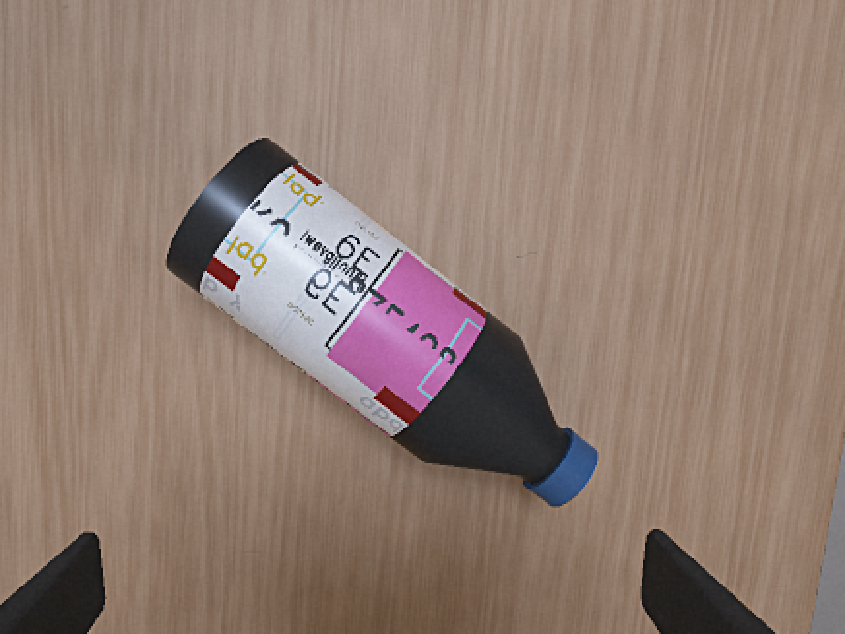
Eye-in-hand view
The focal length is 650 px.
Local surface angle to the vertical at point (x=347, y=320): 87 degrees
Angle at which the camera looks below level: 84 degrees
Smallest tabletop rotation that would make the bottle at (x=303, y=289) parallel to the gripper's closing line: 37 degrees
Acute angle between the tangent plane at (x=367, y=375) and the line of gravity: 65 degrees
